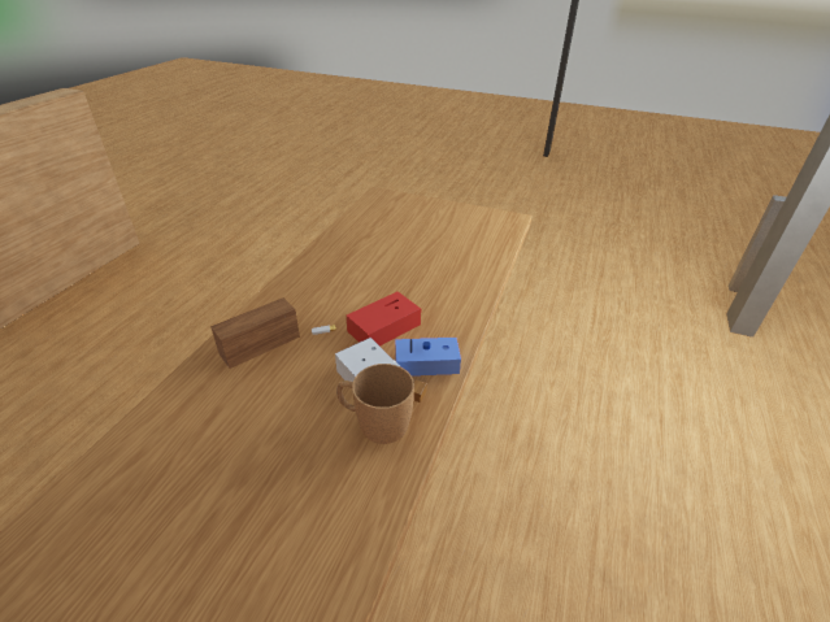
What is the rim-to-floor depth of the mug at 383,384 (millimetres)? about 93 millimeters
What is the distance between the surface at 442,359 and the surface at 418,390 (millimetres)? about 79 millimeters
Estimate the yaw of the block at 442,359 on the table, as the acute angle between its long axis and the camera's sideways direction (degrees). about 4°
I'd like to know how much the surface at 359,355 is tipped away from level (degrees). about 1°
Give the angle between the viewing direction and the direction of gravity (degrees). about 52°
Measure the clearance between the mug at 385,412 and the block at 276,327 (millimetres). about 219 millimeters
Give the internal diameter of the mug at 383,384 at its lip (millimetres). about 92 millimeters
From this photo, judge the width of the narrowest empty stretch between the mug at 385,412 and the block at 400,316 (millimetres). about 139 millimeters
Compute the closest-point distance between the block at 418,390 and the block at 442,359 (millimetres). about 31 millimeters
